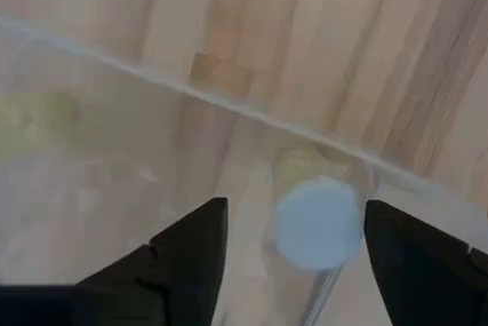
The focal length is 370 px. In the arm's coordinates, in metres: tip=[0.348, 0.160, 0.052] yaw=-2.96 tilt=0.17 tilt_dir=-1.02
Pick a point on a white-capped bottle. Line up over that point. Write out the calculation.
White-capped bottle: pixel (318, 221)
Where the gripper would land: (304, 220)
Error right in the picture ~ 0.003 m
Error up in the picture ~ 0.001 m
Picture right, in the arm's axes = (cos(yaw), sin(yaw)) = (cos(-2.96), sin(-2.96)) = (-0.984, -0.181)
Picture up, in the arm's axes = (-sin(yaw), cos(yaw)) = (0.181, -0.984)
Move = error right * picture right + error up * picture up = 0.003 * (-0.984, -0.181) + 0.001 * (0.181, -0.984) = (-0.003, -0.002) m
New position = tip + move = (0.348, 0.160) + (-0.003, -0.002) = (0.345, 0.158) m
Distance to move = sqrt((-0.003)**2 + (-0.002)**2) = 0.004 m
Lined up before the move (within 0.02 m)? 0.004 < 0.02, so yes
